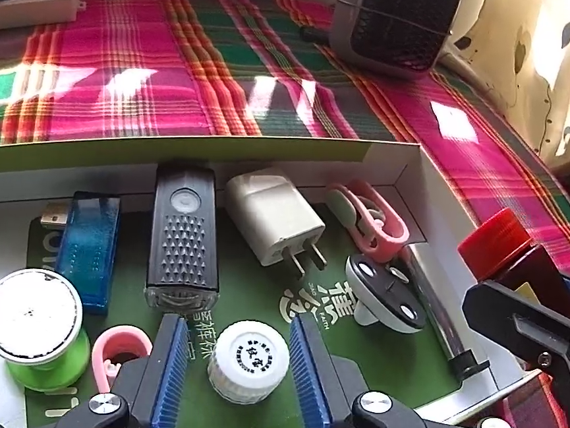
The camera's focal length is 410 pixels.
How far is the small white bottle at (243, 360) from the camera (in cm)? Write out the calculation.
Real size ≈ 2.7 cm
Opposite edges: (213, 348), (285, 378)
Size in pixels = √((285 - 213)² + (378 - 348)²) = 78 px
Distance from the camera = focal length · real size / size in pixels = 410 · 2.7 / 78 = 14.2 cm
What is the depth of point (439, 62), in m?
0.45
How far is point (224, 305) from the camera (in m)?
0.17
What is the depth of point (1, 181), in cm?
16.7
